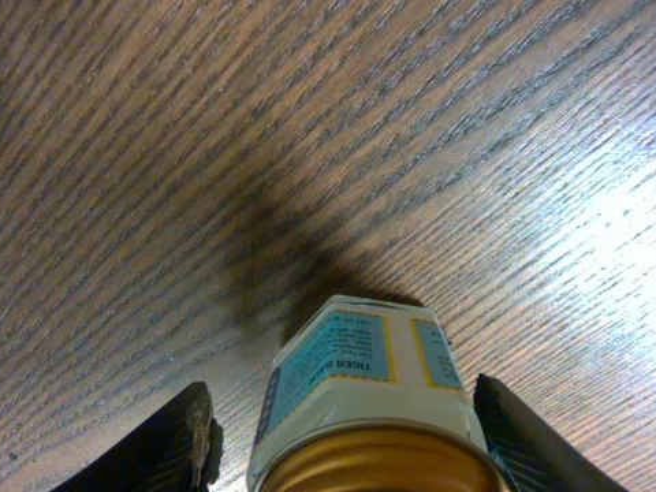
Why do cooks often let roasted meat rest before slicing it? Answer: So it keeps more of its juices
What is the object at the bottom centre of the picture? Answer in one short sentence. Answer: It is a small jar with a gold-coloured lid.
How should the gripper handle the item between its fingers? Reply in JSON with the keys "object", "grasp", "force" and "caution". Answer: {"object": "small labelled jar", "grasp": "close both fingers evenly on opposite sides of the body", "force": "gentle but firm", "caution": "keep it upright and avoid twisting the lid"}
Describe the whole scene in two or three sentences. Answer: A small jar with a gold-coloured lid and blue and yellow labels sits between two black gripper fingers at the bottom of the view. Beneath it is a dark brown wood-grain surface that is otherwise mostly empty. A bright patch of light reflects off the surface on the right.
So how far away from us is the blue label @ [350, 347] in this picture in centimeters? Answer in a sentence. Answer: The camera sees the blue label @ [350, 347] at a depth of 7.9 centimetres.
